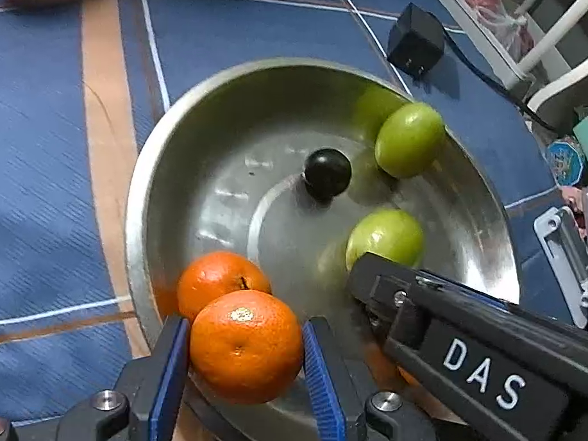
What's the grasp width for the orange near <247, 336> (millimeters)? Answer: 34mm
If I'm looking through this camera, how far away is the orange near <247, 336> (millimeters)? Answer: 108mm
